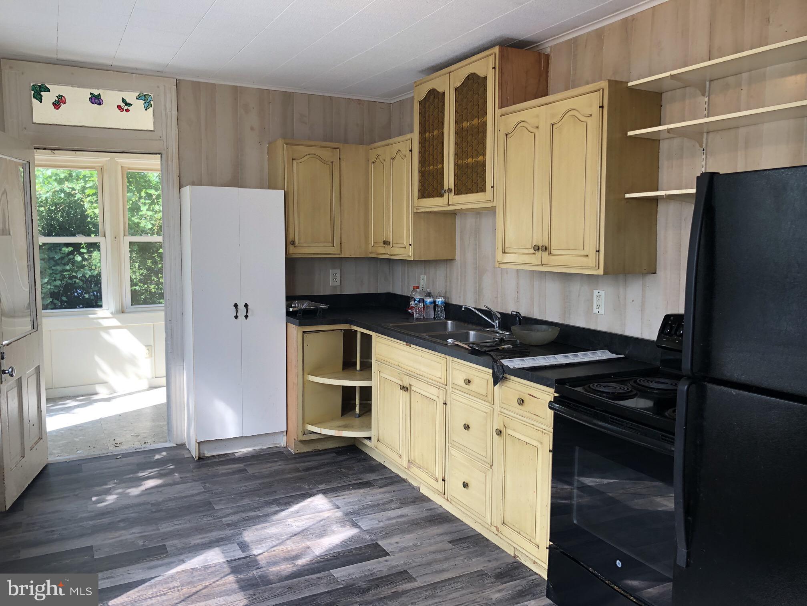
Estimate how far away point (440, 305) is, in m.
4.320
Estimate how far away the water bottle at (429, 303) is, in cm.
446.8
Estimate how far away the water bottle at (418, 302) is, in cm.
445.7
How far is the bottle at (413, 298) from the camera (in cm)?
456.1
